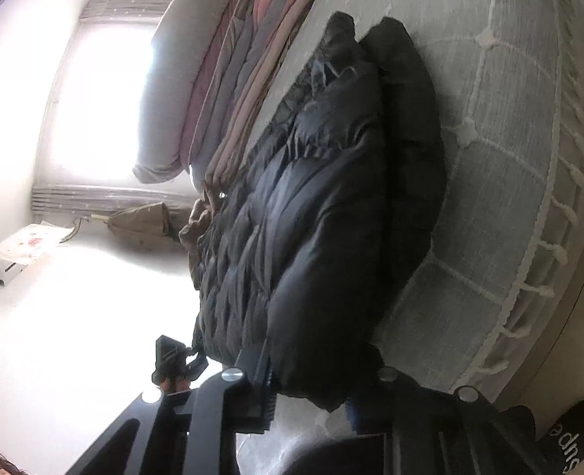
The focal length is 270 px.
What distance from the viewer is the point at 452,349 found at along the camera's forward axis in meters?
0.106

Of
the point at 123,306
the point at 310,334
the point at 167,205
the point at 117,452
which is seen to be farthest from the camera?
the point at 167,205

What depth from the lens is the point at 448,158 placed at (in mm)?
129

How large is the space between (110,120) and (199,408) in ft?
9.558

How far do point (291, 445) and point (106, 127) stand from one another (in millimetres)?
2919

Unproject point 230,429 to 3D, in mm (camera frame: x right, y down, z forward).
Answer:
(-18, 53, 59)

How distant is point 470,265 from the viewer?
0.356 ft

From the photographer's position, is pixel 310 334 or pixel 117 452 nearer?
pixel 117 452

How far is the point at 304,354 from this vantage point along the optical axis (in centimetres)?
8.8

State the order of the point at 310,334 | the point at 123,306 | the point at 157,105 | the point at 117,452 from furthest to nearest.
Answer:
the point at 123,306, the point at 157,105, the point at 310,334, the point at 117,452

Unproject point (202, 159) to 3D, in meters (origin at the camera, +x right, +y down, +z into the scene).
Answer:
(-0.331, -0.292, 0.916)

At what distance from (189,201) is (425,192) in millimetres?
2652

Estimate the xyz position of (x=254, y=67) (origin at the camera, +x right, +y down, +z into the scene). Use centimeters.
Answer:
(-11.3, -49.6, 65.4)

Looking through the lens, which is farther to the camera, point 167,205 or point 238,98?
point 167,205

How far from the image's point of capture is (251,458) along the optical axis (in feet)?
0.823

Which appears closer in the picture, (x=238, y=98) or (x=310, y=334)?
(x=310, y=334)

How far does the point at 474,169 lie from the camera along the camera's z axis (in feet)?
0.373

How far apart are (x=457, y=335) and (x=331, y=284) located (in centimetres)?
7.6

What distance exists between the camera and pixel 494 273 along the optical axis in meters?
0.095

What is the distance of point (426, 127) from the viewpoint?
0.120 meters

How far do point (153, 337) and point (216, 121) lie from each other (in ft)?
4.544

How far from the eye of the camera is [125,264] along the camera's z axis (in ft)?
6.627

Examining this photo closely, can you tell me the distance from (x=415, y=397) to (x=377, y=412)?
0.041ft
